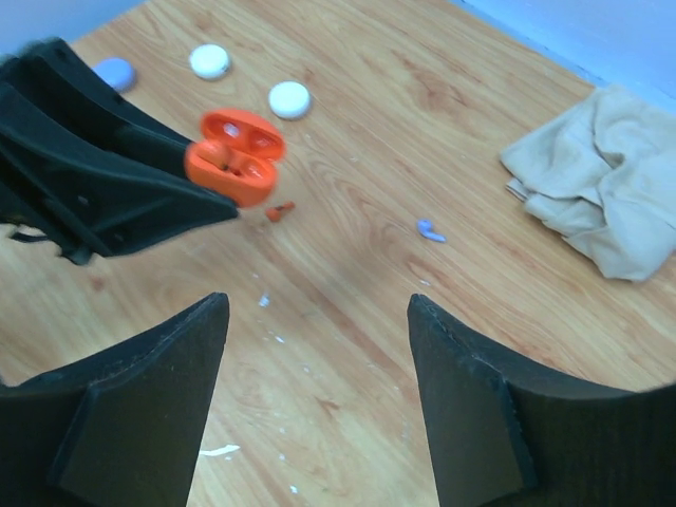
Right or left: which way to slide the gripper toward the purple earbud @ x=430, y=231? Right.
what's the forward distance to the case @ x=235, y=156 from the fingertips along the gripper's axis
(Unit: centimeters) About 10 cm.
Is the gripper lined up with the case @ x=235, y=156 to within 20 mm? No.
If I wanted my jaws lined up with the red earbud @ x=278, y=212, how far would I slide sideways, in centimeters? Left 5 cm.
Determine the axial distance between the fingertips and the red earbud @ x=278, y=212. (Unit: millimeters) About 235 mm.
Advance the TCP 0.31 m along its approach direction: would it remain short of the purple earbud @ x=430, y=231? No.
